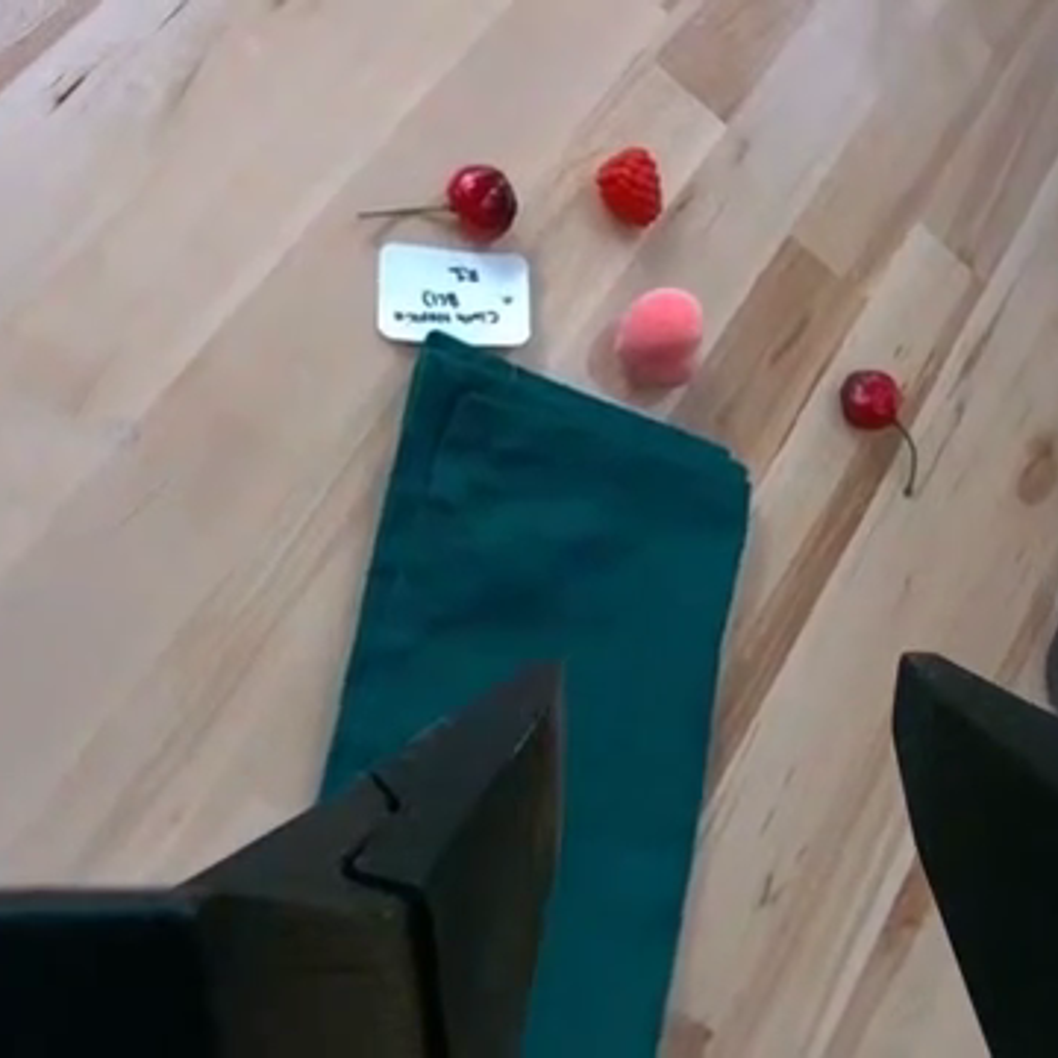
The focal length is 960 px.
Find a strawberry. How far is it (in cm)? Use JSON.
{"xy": [633, 186], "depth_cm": 33.9}
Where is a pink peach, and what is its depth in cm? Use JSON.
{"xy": [656, 336], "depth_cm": 32.7}
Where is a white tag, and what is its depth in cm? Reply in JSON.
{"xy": [454, 289], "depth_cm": 32.4}
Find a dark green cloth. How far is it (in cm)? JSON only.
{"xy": [539, 615], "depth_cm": 31.5}
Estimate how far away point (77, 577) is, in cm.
27.2
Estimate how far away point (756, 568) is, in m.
0.358
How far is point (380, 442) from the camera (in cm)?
31.0
